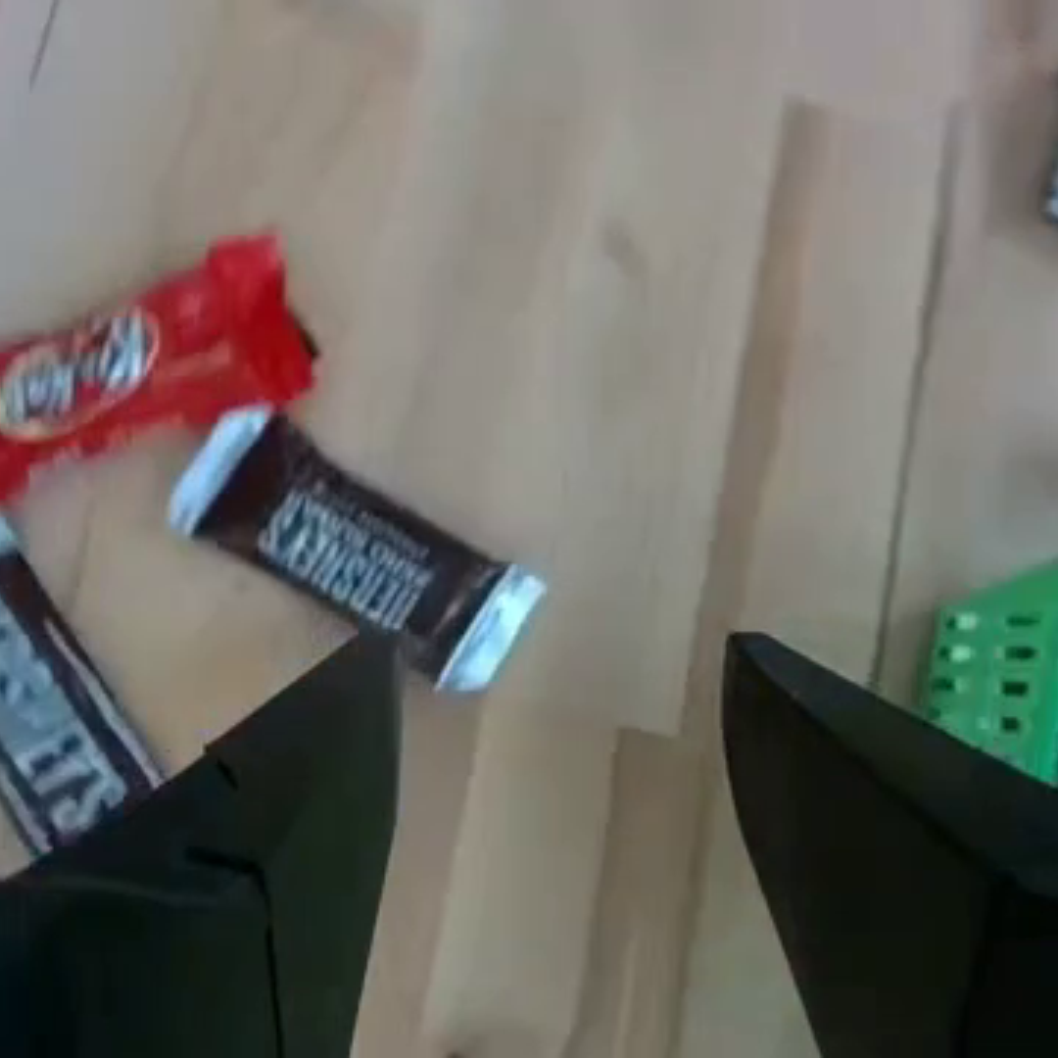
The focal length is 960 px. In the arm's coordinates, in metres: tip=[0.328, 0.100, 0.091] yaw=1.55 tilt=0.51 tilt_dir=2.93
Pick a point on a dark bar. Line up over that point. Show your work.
Dark bar: at (357, 553)
Where the gripper would land: (501, 672)
Gap right in the image ≈ -0.029 m
Gap up in the image ≈ 0.023 m
Image right, in the arm's axes = (cos(yaw), sin(yaw)) = (cos(1.55), sin(1.55)) = (0.021, 1.000)
Image up, in the arm's axes = (-sin(yaw), cos(yaw)) = (-1.000, 0.021)
Move = gap right × image right + gap up × image up = -0.029 × (0.021, 1.000) + 0.023 × (-1.000, 0.021) = (-0.024, -0.029) m
Goal = tip + move = (0.328, 0.100) + (-0.024, -0.029) = (0.304, 0.071) m
Length of the move = √((-0.024)² + (-0.029)²) = 0.038 m
Lined up to begin with (within 0.02 m)? 0.038 ≥ 0.02, so no
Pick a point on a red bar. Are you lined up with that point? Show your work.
Red bar: at (80, 377)
Where the gripper would land: (501, 672)
Gap right in the image ≈ -0.083 m
Gap up in the image ≈ 0.056 m
Image right, in the arm's axes = (cos(yaw), sin(yaw)) = (cos(1.55), sin(1.55)) = (0.021, 1.000)
Image up, in the arm's axes = (-sin(yaw), cos(yaw)) = (-1.000, 0.021)
Move = gap right × image right + gap up × image up = -0.083 × (0.021, 1.000) + 0.056 × (-1.000, 0.021) = (-0.058, -0.082) m
Goal = tip + move = (0.328, 0.100) + (-0.058, -0.082) = (0.270, 0.018) m
Length of the move = √((-0.058)² + (-0.082)²) = 0.100 m
Lined up (within 0.02 m)? 0.100 ≥ 0.02, so no
